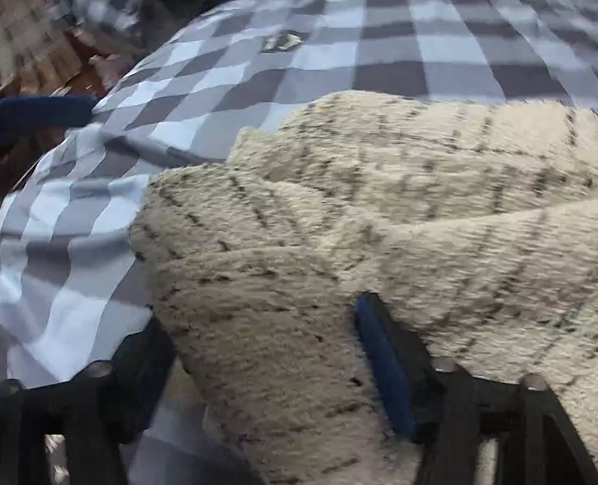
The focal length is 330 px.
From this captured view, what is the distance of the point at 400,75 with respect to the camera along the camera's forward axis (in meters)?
0.319

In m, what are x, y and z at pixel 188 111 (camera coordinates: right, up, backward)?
(-0.141, 0.168, -0.389)

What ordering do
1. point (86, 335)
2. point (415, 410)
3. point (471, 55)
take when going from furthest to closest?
point (471, 55) → point (86, 335) → point (415, 410)

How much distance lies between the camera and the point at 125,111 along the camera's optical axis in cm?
46.6

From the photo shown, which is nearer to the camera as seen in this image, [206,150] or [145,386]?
[145,386]

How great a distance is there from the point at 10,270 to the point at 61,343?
18.2 centimetres

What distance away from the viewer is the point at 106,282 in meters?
0.249

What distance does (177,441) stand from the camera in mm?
163

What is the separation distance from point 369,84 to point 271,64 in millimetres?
160

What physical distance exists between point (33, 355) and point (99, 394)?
256 millimetres

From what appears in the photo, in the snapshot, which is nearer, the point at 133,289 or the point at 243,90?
the point at 133,289

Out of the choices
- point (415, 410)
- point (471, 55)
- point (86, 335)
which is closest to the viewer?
point (415, 410)

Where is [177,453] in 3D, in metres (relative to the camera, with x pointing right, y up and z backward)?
(-0.068, -0.126, -0.159)

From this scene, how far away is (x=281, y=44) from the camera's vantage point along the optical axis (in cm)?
44.2

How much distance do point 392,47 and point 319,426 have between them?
42.1 centimetres

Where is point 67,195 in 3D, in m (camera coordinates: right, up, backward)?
(-0.293, 0.055, -0.347)

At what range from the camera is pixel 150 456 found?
15.8 centimetres

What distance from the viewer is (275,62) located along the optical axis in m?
0.407

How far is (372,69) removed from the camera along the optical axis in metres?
0.338

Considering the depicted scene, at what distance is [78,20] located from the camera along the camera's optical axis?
999 mm

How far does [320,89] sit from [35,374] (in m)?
0.402

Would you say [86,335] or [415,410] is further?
[86,335]

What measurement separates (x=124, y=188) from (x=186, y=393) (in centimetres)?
23.5
